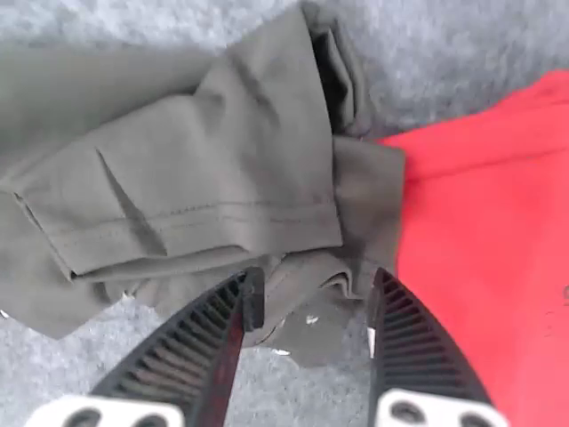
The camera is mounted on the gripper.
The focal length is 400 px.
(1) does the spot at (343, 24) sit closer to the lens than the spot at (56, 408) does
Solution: Nope.
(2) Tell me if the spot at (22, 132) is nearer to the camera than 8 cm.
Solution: Nope.
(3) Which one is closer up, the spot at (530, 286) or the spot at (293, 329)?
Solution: The spot at (530, 286) is in front.
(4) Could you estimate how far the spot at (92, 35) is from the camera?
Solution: Roughly 16.8 cm.
